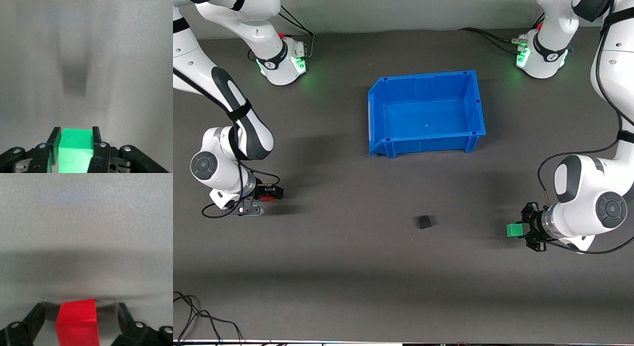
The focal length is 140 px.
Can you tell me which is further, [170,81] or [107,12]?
[170,81]

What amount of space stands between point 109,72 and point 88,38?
0.193 feet

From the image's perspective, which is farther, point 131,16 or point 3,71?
point 3,71

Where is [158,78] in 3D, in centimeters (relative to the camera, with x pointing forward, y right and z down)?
(21.5, 11.1, -1.2)

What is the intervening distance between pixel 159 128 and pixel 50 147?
7.97 inches

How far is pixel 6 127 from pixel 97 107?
0.589 feet

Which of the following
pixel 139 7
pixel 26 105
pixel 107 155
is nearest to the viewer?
pixel 107 155

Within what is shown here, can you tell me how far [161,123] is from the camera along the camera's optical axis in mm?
240

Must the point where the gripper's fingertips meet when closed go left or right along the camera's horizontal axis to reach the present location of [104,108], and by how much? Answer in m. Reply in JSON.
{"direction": "right", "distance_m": 0.041}

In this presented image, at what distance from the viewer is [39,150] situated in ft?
0.36

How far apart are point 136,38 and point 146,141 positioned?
0.18 meters

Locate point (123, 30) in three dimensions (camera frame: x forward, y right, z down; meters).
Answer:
(0.196, 0.051, -0.079)

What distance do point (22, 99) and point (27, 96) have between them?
0.038 feet

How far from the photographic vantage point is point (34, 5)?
0.19 metres

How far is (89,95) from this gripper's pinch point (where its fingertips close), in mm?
85

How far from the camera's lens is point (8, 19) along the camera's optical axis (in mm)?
200

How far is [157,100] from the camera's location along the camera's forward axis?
0.743 ft

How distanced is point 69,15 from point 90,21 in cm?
2.9

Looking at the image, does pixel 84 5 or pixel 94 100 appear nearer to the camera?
pixel 84 5

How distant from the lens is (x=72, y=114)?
24.5 cm

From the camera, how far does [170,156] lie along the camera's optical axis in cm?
26.2

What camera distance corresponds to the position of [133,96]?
22.7 centimetres

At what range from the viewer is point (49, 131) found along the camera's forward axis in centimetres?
25.9

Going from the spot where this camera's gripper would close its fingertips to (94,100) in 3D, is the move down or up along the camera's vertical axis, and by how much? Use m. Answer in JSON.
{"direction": "up", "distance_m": 0.040}

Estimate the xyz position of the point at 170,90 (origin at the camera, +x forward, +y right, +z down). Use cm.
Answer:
(22.0, 13.3, 0.6)

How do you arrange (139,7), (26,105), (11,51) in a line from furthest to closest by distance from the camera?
(26,105)
(11,51)
(139,7)

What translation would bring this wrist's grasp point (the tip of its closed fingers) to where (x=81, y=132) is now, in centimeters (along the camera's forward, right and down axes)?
(-1.8, 0.6, -1.6)
